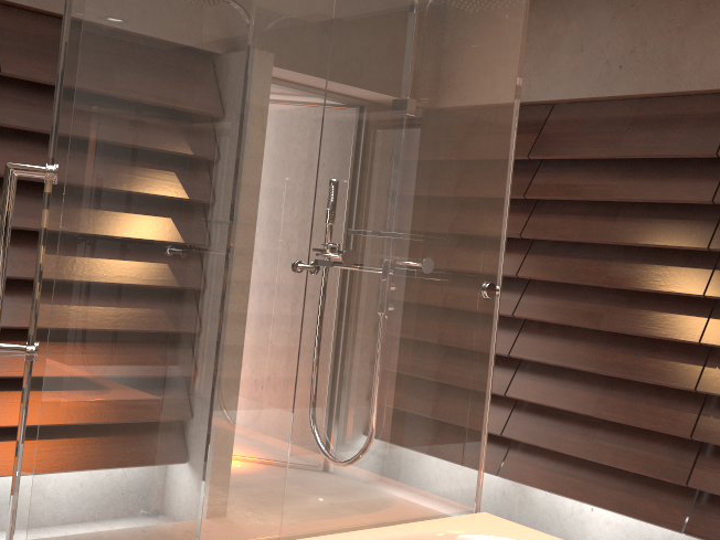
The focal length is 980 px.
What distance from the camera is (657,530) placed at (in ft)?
13.7

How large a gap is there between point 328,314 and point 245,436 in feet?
1.13

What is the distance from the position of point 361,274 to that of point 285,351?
0.92ft

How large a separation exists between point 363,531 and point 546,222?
2485 millimetres

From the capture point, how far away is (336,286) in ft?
7.66

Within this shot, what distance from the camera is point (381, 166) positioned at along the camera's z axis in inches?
94.4

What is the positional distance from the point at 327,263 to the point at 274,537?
25.2 inches

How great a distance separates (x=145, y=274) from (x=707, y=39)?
254cm

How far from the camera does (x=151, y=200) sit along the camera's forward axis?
2988 millimetres

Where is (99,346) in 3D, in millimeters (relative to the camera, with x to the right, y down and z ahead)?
(-765, 223, 2916)

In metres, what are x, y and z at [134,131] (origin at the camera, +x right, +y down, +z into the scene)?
(-0.67, -0.41, 2.93)

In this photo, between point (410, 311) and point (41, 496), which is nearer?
point (410, 311)

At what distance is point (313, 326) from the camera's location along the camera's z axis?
2301 millimetres

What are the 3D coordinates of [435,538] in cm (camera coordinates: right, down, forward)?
(19, 67, 246)

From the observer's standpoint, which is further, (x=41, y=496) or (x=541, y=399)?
(x=541, y=399)

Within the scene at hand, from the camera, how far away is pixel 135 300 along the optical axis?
2980 mm

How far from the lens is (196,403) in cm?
314

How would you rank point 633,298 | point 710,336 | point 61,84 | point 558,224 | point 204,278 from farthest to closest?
1. point 558,224
2. point 633,298
3. point 710,336
4. point 204,278
5. point 61,84

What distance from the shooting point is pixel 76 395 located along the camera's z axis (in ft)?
9.46

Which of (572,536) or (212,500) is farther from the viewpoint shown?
(572,536)

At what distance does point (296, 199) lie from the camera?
88.2 inches

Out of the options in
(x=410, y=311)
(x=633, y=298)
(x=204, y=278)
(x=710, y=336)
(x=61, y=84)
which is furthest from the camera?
(x=633, y=298)

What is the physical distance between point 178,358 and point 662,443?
212 centimetres
